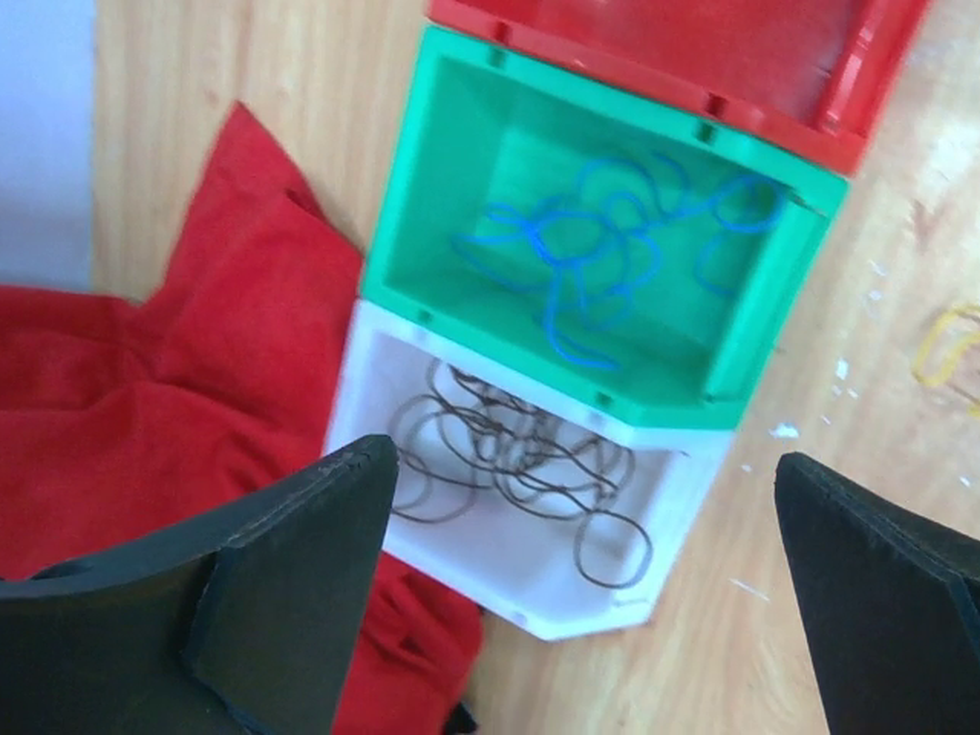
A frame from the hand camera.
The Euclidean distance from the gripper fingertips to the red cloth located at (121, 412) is 36.6 centimetres.
